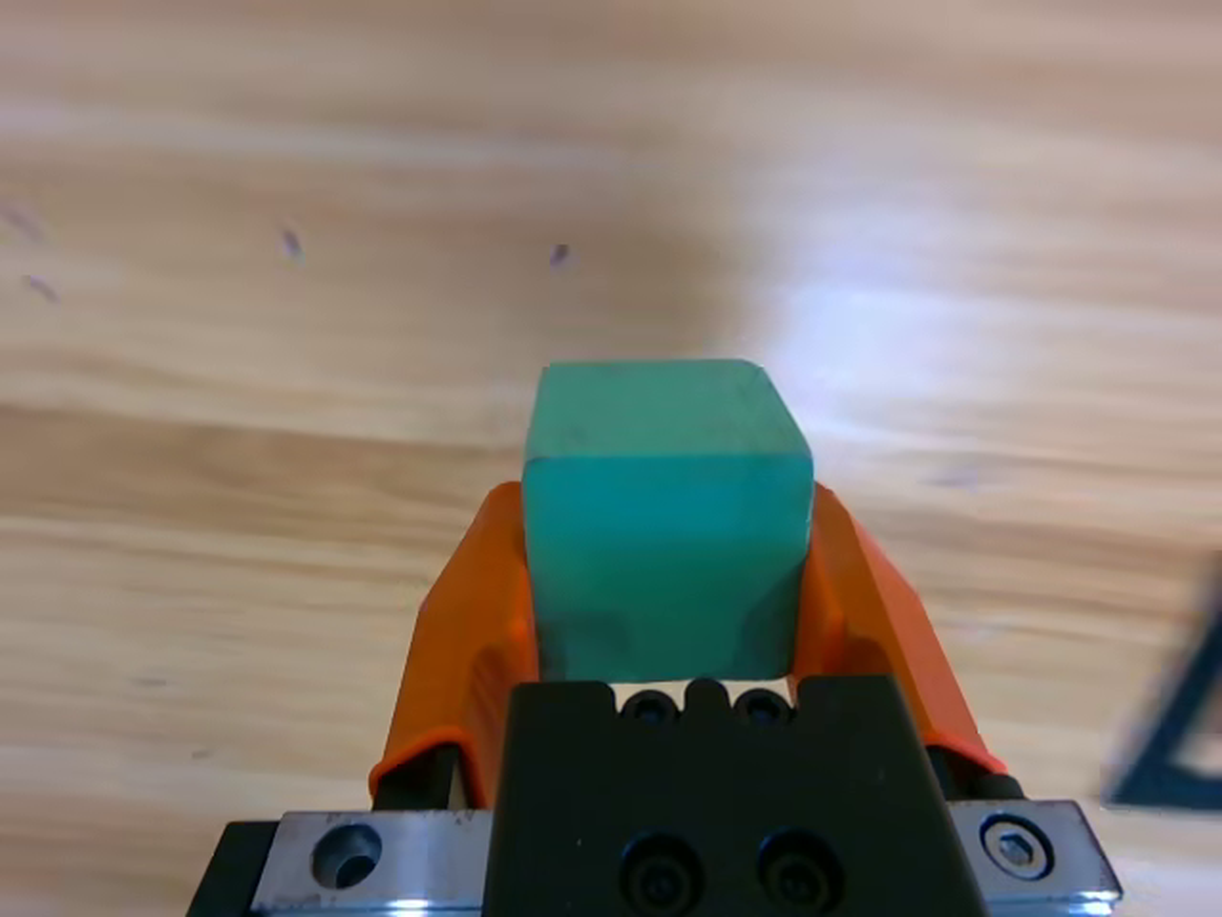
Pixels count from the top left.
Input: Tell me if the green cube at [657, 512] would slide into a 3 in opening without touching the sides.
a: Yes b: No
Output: a: Yes
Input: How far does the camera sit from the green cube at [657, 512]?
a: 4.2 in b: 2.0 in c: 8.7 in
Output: a: 4.2 in
